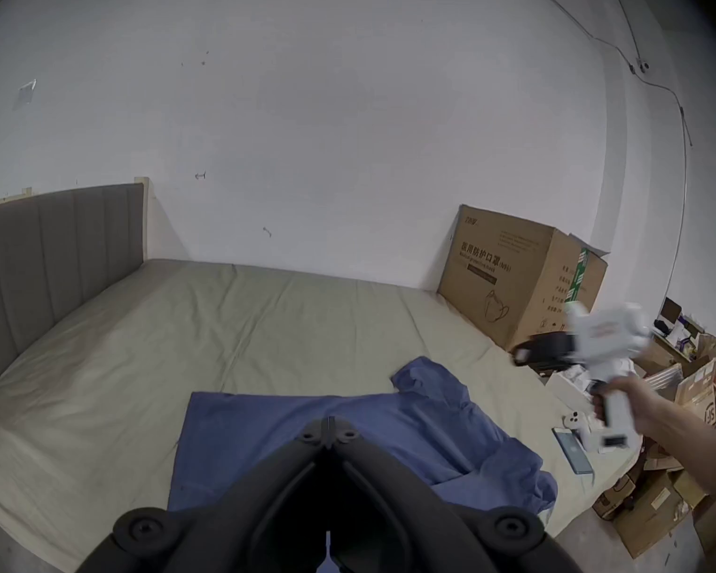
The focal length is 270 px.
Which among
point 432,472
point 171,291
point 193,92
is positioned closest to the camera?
point 432,472

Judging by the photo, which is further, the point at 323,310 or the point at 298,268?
the point at 298,268

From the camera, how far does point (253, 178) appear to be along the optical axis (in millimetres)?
1034

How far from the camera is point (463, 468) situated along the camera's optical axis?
368 millimetres

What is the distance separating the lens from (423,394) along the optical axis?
1.699ft

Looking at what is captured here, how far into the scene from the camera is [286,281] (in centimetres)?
105.0

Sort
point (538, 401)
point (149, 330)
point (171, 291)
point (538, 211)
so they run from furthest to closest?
point (538, 211), point (171, 291), point (538, 401), point (149, 330)

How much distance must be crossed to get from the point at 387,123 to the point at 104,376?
4.419ft

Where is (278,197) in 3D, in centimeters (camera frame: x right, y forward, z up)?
(-33.8, 109.2, 39.4)

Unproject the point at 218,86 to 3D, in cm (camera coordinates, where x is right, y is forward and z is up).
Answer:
(-56.0, 84.3, 88.4)

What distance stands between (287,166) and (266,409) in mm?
989

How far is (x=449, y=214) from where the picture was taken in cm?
132.1

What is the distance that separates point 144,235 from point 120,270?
0.845 feet

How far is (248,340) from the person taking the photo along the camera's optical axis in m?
0.599

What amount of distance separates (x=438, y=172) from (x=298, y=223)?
28.66 inches

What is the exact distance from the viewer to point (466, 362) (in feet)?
2.459

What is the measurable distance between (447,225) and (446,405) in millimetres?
1046

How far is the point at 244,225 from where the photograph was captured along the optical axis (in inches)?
42.91

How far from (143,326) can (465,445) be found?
0.777 metres

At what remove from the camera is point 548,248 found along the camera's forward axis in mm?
797

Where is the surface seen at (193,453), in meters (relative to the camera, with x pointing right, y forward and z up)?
(-0.229, 0.280, -0.237)

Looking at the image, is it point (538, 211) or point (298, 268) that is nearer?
point (298, 268)

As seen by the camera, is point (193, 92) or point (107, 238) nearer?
point (107, 238)
